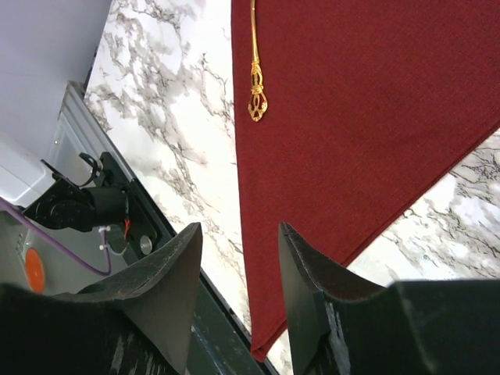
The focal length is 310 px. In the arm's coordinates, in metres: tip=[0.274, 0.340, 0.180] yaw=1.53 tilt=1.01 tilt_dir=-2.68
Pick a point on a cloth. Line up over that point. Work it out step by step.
Cloth: pixel (383, 87)
Going straight down, the gripper lands at: (353, 205)
Offset right in the picture ≈ 0.027 m
Offset up in the picture ≈ 0.100 m
Picture right, in the arm's axes = (cos(yaw), sin(yaw)) = (cos(1.53), sin(1.53)) = (0.041, 0.999)
Picture up, in the arm's axes = (-sin(yaw), cos(yaw)) = (-0.999, 0.041)
Move = offset right × picture right + offset up × picture up = 0.027 × (0.041, 0.999) + 0.100 × (-0.999, 0.041) = (-0.099, 0.031) m
Target = tip + move = (0.274, 0.340) + (-0.099, 0.031) = (0.175, 0.371) m
Length of the move = √((-0.099)² + 0.031²) = 0.104 m
Lined up before the move (within 0.02 m)? 0.104 ≥ 0.02, so no
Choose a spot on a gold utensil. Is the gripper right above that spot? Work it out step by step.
Gold utensil: pixel (258, 105)
Going straight down, the gripper lands at: (353, 205)
Offset right in the picture ≈ -0.101 m
Offset up in the picture ≈ 0.103 m
Picture right, in the arm's axes = (cos(yaw), sin(yaw)) = (cos(1.53), sin(1.53)) = (0.041, 0.999)
Picture up, in the arm's axes = (-sin(yaw), cos(yaw)) = (-0.999, 0.041)
Move = offset right × picture right + offset up × picture up = -0.101 × (0.041, 0.999) + 0.103 × (-0.999, 0.041) = (-0.107, -0.097) m
Target = tip + move = (0.274, 0.340) + (-0.107, -0.097) = (0.167, 0.243) m
Length of the move = √((-0.107)² + (-0.097)²) = 0.144 m
Lined up (within 0.02 m)? 0.144 ≥ 0.02, so no
